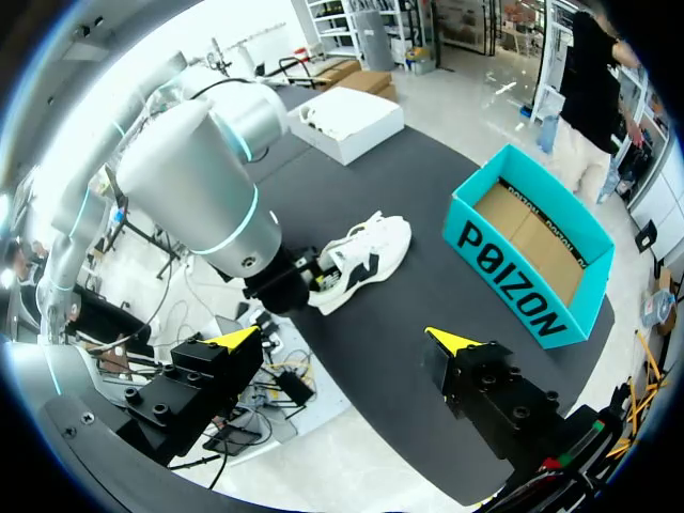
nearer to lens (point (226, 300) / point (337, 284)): point (337, 284)
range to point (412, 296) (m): 0.478
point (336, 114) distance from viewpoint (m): 0.702
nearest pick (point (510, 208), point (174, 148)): point (174, 148)
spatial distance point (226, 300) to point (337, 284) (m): 1.374
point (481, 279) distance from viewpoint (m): 0.453
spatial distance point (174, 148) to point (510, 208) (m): 0.693
